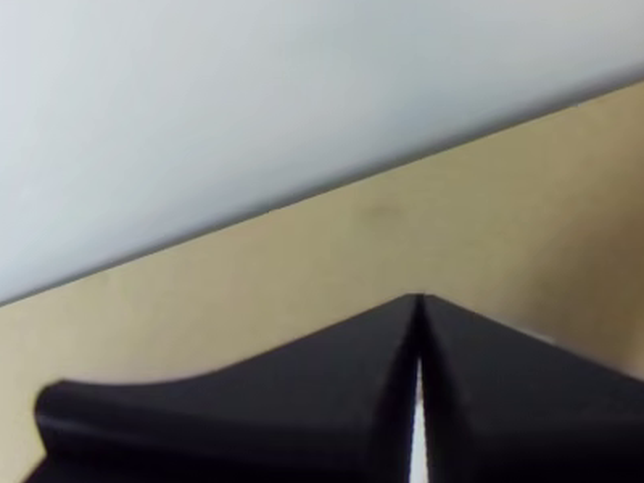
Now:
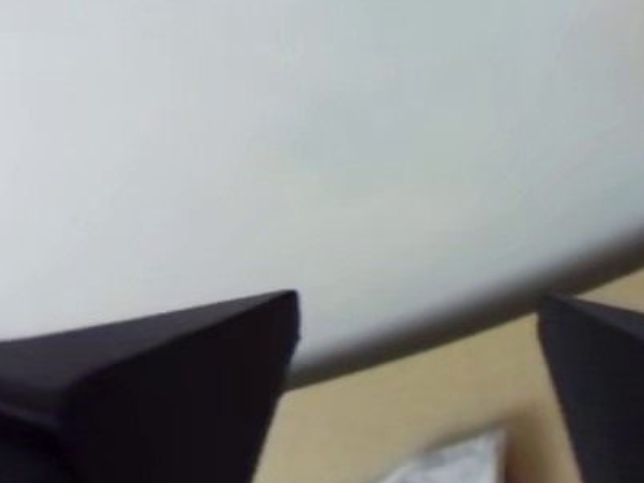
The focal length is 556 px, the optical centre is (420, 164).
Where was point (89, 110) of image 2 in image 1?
[120, 53]
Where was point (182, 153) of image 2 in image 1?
[167, 79]
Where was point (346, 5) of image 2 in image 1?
[258, 9]
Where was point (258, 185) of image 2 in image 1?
[205, 99]
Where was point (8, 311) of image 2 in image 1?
[31, 183]
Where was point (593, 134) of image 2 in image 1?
[391, 81]
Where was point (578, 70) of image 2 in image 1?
[379, 45]
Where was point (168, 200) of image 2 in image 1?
[155, 105]
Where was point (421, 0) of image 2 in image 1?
[295, 8]
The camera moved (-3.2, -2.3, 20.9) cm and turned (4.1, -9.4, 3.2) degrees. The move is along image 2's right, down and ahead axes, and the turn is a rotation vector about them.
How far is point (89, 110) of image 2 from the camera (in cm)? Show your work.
In image 1: (120, 53)
Lens distortion: too large to triangulate
Depth by eye ≈ 19.4 cm
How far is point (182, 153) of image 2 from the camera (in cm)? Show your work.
In image 1: (167, 79)
Lens distortion: too large to triangulate
Depth by eye ≈ 21.6 cm
